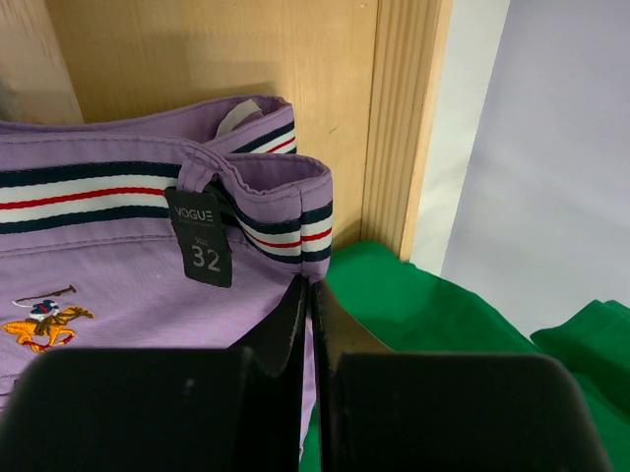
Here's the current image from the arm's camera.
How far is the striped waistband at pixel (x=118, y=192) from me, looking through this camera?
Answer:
approx. 5.8 inches
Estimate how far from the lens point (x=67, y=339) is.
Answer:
approx. 7.1 inches
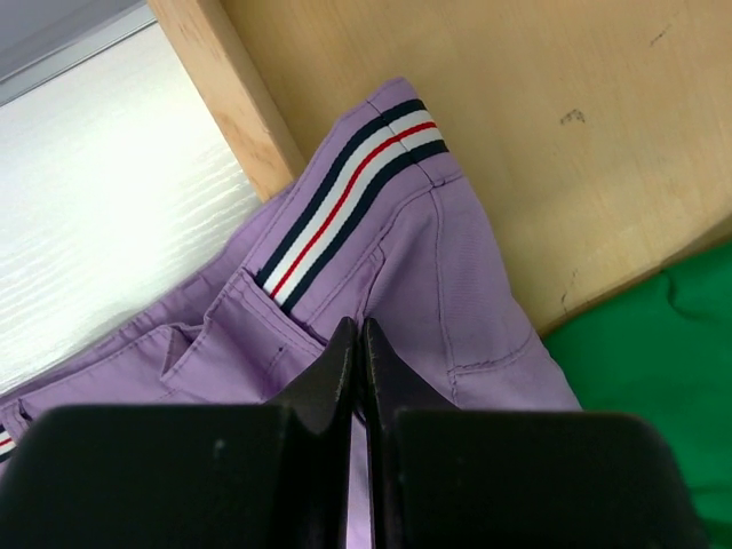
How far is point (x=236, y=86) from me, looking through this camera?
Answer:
approx. 6.3 inches
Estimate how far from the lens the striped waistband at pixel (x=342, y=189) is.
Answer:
approx. 6.8 inches
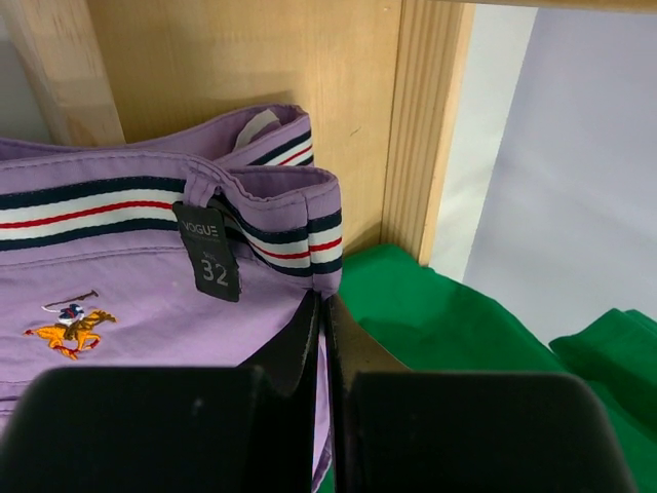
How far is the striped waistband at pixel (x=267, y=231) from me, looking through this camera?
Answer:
approx. 5.3 inches
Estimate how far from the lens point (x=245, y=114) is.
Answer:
approx. 8.4 inches
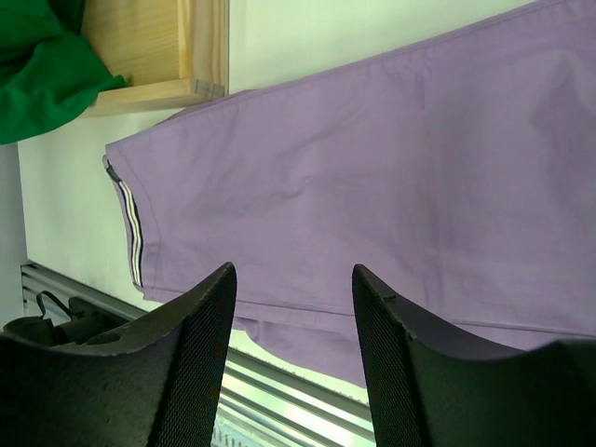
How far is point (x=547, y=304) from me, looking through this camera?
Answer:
approx. 9.2 inches
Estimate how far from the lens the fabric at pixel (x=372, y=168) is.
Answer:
approx. 10.9 inches
